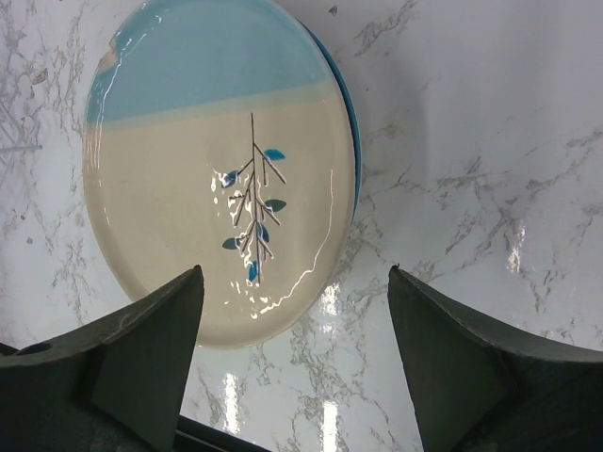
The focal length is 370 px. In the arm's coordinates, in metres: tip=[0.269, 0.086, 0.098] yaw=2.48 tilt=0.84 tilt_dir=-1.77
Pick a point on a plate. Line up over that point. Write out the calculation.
Plate: pixel (220, 159)
Going straight down, the gripper lands at: (328, 260)
Error right in the image ~ -0.066 m
Error up in the image ~ 0.050 m
Image right, in the arm's axes = (cos(yaw), sin(yaw)) = (cos(2.48), sin(2.48)) = (-0.789, 0.614)
Image up, in the arm's axes = (-sin(yaw), cos(yaw)) = (-0.614, -0.789)
Move = error right * image right + error up * image up = -0.066 * (-0.789, 0.614) + 0.050 * (-0.614, -0.789) = (0.021, -0.080) m
Goal = tip + move = (0.269, 0.086) + (0.021, -0.080) = (0.290, 0.006) m
Distance to move = sqrt(0.021**2 + (-0.080)**2) = 0.083 m
Lined up before moving (within 0.02 m)? 0.083 >= 0.02, so no
